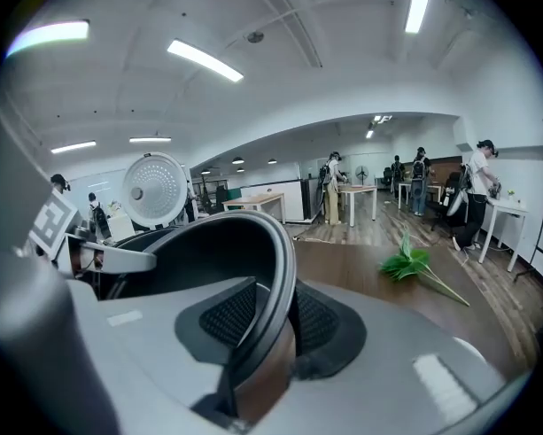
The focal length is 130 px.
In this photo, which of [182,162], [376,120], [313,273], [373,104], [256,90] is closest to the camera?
[313,273]

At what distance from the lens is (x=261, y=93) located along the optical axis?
2.447m

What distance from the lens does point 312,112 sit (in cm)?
215.9

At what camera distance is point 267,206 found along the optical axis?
3.279m

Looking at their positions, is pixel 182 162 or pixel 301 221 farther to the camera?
pixel 182 162

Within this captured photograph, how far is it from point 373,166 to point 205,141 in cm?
631.8

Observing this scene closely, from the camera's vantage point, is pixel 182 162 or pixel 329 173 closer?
pixel 329 173

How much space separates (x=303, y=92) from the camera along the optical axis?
6.800ft

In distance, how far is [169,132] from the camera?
3691mm

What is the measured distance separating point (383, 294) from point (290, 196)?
2762 mm

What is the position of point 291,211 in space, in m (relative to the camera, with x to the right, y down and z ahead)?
(0.465, -0.140, 3.022)

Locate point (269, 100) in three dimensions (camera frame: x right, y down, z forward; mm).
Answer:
(-45, -2669, 2452)

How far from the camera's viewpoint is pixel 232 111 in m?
2.989

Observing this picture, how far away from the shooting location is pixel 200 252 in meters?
0.174

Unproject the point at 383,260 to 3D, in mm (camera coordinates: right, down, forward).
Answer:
(384, 150, 373)

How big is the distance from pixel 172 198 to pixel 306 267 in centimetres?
53.2

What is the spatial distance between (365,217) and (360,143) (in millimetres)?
3526

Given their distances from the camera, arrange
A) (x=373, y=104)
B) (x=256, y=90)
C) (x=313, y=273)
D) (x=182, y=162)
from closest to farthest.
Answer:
(x=313, y=273)
(x=373, y=104)
(x=256, y=90)
(x=182, y=162)

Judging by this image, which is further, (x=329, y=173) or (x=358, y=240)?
(x=329, y=173)

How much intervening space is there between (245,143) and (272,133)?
0.813m

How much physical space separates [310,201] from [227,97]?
3.597 m

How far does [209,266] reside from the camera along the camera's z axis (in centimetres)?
17.6

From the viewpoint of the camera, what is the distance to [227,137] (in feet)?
11.134
